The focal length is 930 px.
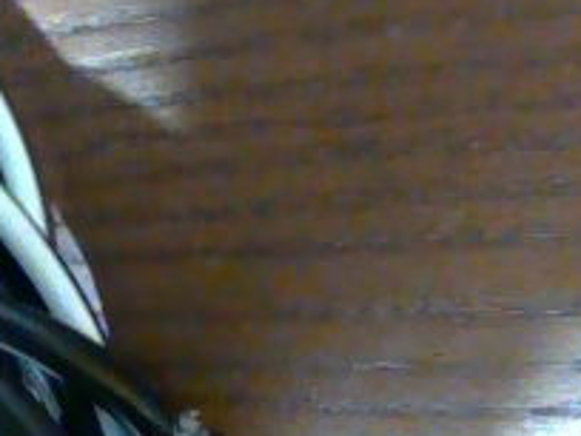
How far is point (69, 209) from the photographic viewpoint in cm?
8.9

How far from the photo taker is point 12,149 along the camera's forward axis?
0.275 feet

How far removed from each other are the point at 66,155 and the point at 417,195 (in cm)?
3.2

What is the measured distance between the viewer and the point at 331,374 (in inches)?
3.57

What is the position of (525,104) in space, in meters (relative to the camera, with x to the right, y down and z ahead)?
(0.018, -0.009, 0.079)

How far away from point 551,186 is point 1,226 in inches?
1.87

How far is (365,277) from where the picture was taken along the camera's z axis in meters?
0.087

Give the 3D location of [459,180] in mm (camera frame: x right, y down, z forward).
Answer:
(14, -3, 83)

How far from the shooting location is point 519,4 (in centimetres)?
7.7

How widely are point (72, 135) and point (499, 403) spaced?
4.6cm

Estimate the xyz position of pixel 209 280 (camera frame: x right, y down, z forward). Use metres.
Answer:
(-0.008, 0.006, 0.089)

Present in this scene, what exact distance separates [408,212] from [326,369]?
0.018 meters

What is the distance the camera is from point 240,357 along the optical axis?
9.2cm

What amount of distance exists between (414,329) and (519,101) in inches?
0.88

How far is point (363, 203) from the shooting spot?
0.277ft

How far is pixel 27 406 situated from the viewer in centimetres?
8.4

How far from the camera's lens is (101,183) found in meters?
0.088

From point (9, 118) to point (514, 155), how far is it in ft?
0.146
